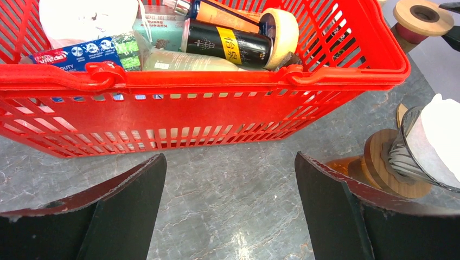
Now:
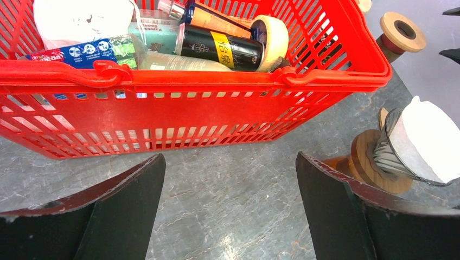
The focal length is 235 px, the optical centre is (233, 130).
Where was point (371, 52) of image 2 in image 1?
[387, 46]
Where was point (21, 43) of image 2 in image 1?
[26, 43]
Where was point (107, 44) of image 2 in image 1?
[110, 42]
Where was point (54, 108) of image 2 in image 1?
[53, 110]
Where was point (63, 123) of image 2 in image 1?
[64, 125]
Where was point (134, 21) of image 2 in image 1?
[139, 18]
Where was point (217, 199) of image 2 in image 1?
[224, 199]
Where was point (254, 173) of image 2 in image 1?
[261, 172]
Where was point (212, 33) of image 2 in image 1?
[218, 28]
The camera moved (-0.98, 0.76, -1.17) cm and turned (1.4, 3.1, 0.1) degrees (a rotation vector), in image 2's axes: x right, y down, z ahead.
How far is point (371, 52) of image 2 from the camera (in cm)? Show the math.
Same point in image 1: (387, 46)
Lens distortion: small
Corrected for the turn = (387, 46) rotated by (-1.4, -3.1, -0.1) degrees = (368, 55)
Parallax in x = 368 - 371 = -3 px, too small to triangulate
Estimated depth ~ 28.3 cm
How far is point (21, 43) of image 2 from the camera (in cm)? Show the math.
Same point in image 1: (26, 43)
Lens distortion: small
Corrected for the turn = (26, 43) rotated by (-1.4, -3.1, -0.1) degrees = (4, 46)
Parallax in x = 4 - 21 = -17 px
Pixels from centre = 4 - 233 = -229 px
Depth = (focal length * move right - pixels from centre * move ahead) / parallax = (235 * (-0.98) - (-229) * (-1.17)) / (-17) = (-230.3 - 267.93) / (-17) = -498.23 / (-17) = 29.3 cm
